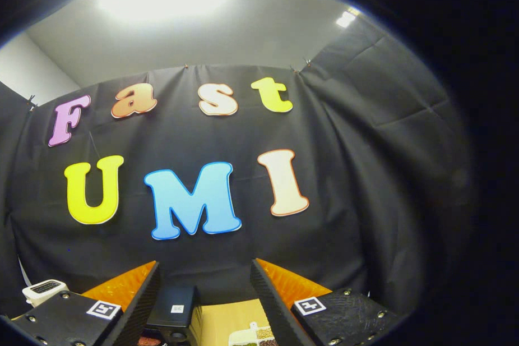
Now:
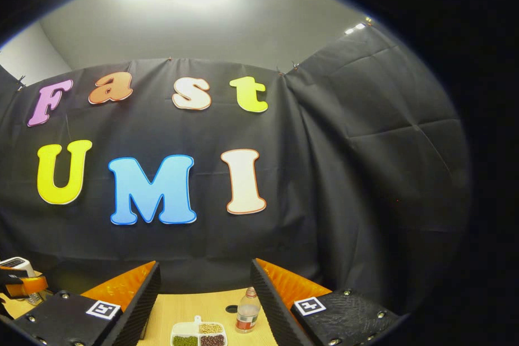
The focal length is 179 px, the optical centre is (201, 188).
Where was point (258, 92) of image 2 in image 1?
[280, 92]
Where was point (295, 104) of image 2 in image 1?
[317, 100]
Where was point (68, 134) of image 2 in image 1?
[95, 151]
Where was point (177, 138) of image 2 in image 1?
[212, 146]
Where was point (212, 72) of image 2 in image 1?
[232, 76]
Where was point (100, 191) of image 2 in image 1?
[138, 207]
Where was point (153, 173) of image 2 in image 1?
[193, 183]
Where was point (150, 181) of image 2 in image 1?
[190, 192]
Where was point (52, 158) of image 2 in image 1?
[81, 177]
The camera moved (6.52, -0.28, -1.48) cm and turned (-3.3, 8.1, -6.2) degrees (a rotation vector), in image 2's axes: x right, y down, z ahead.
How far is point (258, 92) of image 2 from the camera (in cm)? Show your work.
Match in image 1: (280, 92)
Lens distortion: too large to triangulate
Estimated depth: about 78.5 cm
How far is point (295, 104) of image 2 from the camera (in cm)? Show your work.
Match in image 1: (317, 100)
Lens distortion: too large to triangulate
Estimated depth: about 76.5 cm
